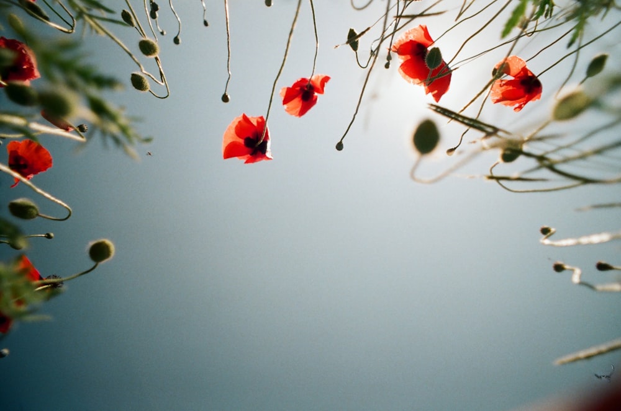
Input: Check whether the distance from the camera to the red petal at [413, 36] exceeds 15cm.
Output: Yes
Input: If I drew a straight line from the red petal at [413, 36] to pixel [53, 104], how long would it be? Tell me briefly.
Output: Approximately 31.2cm.
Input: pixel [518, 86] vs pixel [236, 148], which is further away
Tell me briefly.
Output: Looks like pixel [236, 148].
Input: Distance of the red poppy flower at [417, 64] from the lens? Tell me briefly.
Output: Looks like 34.4cm.
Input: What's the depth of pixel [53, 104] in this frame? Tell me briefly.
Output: Its depth is about 12.2cm.
